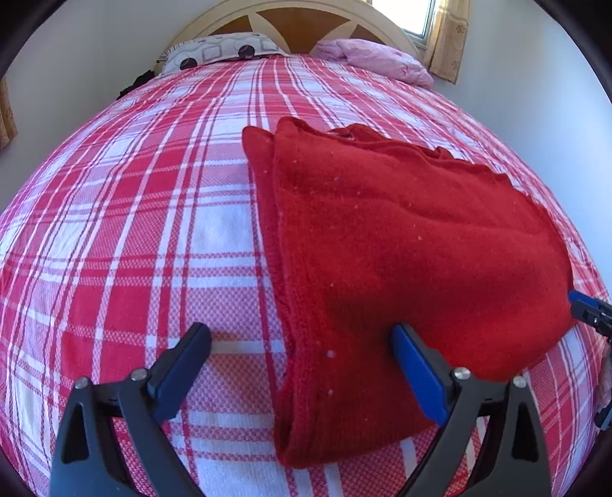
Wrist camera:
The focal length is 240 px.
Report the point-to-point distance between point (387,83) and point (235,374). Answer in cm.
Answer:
97.4
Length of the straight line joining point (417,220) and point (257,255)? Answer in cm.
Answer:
10.2
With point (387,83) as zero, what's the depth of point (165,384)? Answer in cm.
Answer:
-57.9
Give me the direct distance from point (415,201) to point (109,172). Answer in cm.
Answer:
31.3
